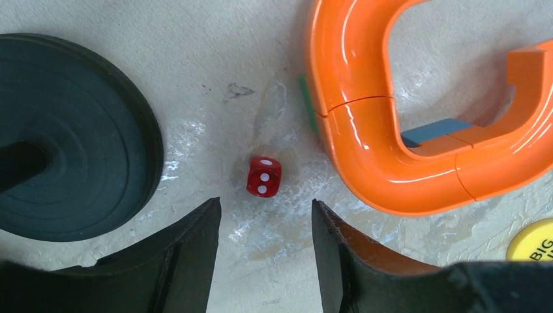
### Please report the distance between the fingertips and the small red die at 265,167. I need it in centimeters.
2.0 cm

